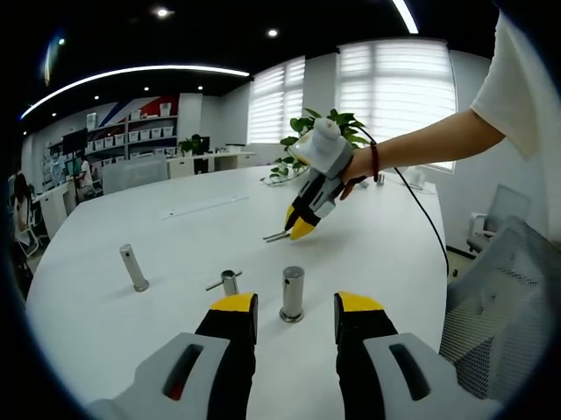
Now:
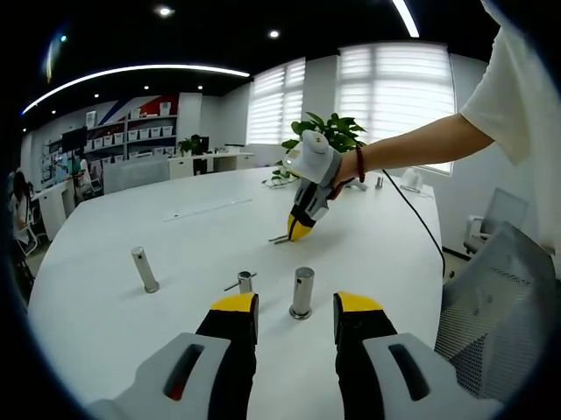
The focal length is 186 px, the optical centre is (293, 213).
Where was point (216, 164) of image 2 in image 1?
[217, 164]
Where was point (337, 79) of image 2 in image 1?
[336, 77]
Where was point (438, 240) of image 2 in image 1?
[442, 238]
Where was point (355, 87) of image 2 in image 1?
[355, 85]
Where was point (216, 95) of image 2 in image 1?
[216, 95]
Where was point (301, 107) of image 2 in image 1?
[301, 105]
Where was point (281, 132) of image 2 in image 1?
[282, 131]
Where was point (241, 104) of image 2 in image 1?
[241, 104]
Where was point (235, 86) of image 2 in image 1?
[235, 85]
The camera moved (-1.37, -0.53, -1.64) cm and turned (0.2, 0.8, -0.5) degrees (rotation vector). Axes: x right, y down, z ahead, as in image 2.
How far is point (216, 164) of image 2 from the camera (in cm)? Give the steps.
Same point in image 1: (217, 164)
Lens distortion: too large to triangulate
Depth ≈ 374.4 cm
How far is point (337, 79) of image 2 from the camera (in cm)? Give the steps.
Same point in image 1: (336, 77)
Lens distortion: too large to triangulate
Depth ≈ 226.3 cm
